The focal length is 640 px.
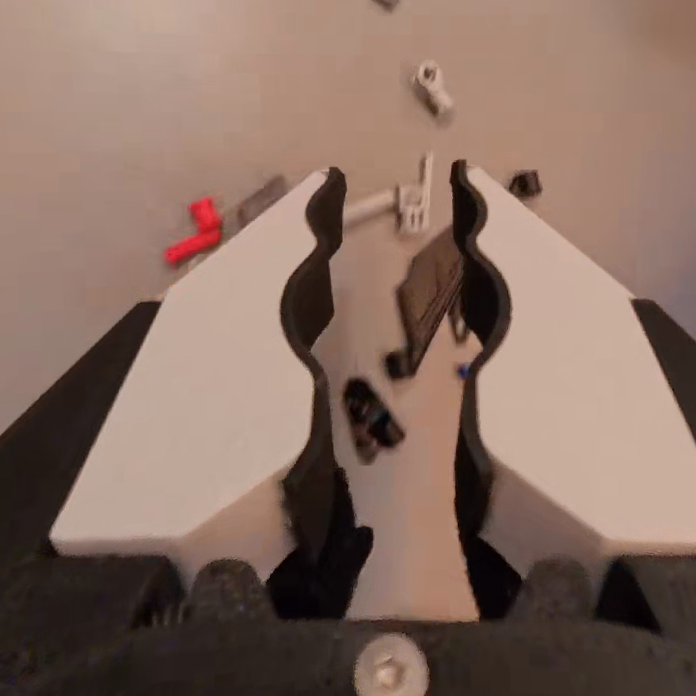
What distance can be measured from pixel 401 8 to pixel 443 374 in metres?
0.118

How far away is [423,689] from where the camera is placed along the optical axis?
0.056m

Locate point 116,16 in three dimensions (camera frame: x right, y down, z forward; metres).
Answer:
(-0.067, -0.098, 0.177)

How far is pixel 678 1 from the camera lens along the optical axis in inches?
8.09

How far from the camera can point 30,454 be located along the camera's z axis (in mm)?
77

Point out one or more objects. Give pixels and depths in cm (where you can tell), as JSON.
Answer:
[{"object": "flat black panel", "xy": [432, 288], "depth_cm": 19.3}, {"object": "small black connector", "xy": [370, 416], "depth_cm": 18.8}, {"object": "red pin", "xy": [204, 237]}]

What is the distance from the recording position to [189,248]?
0.181 metres

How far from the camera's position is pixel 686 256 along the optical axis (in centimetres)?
21.0

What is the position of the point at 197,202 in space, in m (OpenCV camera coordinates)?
(-0.041, -0.043, 0.177)

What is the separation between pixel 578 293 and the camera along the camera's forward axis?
0.092 metres

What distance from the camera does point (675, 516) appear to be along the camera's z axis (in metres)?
0.067

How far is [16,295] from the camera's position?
0.583 feet
